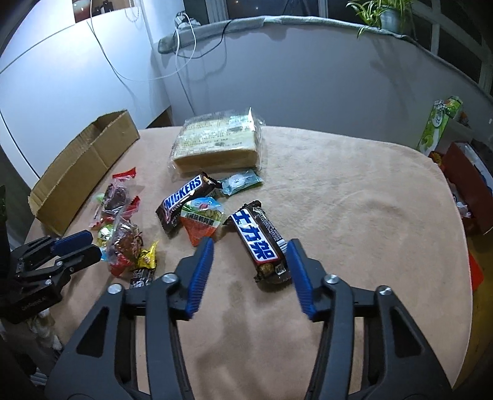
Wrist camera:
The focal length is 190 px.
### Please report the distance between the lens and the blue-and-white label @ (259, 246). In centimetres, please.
Maybe 14.4 centimetres.

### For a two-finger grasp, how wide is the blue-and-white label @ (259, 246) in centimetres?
1.6 centimetres wide.

